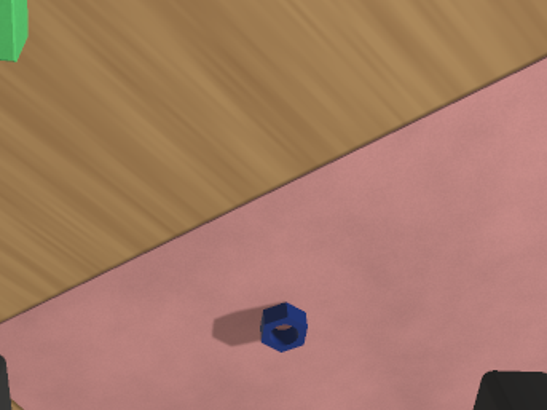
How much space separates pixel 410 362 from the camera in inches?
12.18

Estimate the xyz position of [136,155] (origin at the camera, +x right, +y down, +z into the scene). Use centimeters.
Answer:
(-4.4, -1.6, 24.8)

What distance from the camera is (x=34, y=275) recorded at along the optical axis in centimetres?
27.3

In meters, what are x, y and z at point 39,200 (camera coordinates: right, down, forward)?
(-0.079, -0.002, 0.255)

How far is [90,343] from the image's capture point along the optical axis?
0.293 metres

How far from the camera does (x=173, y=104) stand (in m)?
0.239

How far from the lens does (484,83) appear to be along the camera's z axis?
0.243 metres

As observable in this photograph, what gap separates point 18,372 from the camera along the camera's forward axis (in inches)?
11.78

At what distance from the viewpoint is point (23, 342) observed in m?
0.290

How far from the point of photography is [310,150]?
0.827ft
